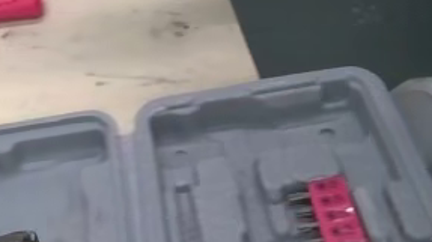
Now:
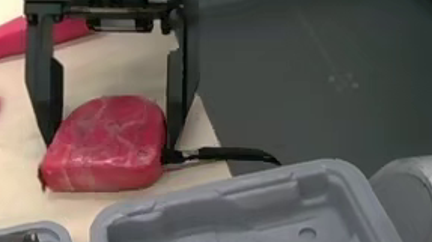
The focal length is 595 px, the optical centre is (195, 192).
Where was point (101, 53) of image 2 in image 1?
out of view
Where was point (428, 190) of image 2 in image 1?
out of view
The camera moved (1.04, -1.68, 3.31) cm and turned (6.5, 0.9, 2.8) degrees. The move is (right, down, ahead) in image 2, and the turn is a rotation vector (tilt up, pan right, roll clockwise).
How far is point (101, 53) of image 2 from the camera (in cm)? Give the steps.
In image 1: out of view, so can't triangulate
Depth by eye ≈ 37.7 cm
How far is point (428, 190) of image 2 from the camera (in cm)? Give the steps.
In image 1: out of view, so can't triangulate
Depth by eye ≈ 33.5 cm
